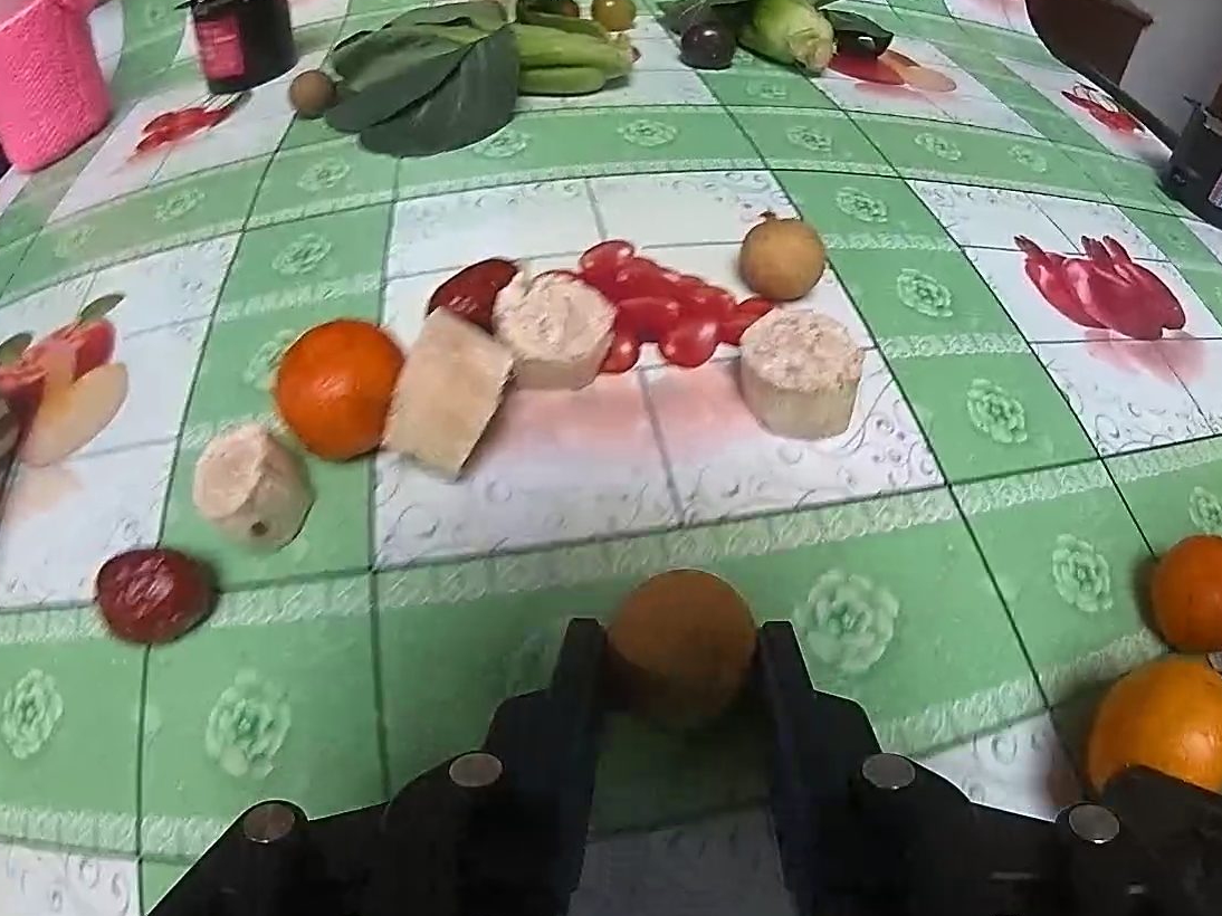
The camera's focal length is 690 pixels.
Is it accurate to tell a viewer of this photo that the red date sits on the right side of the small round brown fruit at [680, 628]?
No.

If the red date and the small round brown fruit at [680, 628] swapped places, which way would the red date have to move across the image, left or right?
Right.

